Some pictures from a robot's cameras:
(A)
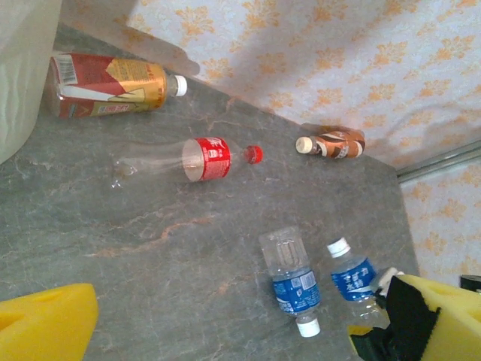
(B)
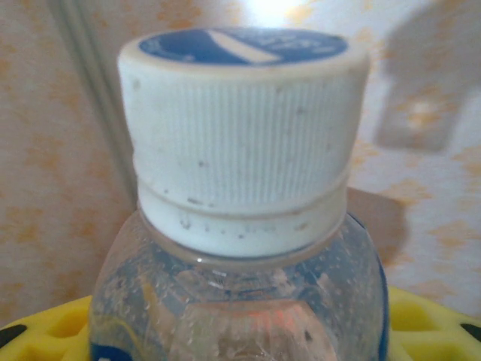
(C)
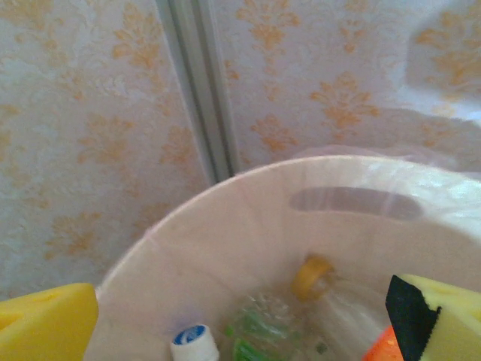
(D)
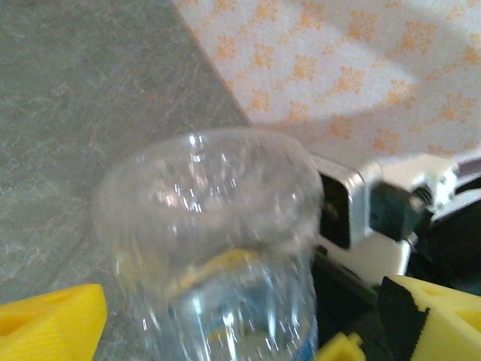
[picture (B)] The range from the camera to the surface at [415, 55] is 0.306 m.
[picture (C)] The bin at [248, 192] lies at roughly 0.196 m from the camera.
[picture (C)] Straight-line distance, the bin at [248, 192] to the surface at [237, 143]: 0.186 m.
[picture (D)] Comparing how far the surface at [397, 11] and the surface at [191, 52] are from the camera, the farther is the surface at [191, 52].
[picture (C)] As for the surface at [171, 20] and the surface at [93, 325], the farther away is the surface at [171, 20].
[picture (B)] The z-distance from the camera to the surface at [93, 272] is 0.474 m.
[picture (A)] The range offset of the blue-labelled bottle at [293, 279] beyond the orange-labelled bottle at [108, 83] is 0.067 m.
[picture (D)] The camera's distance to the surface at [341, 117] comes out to 0.605 m.
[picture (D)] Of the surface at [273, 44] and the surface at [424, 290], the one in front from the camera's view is the surface at [424, 290].
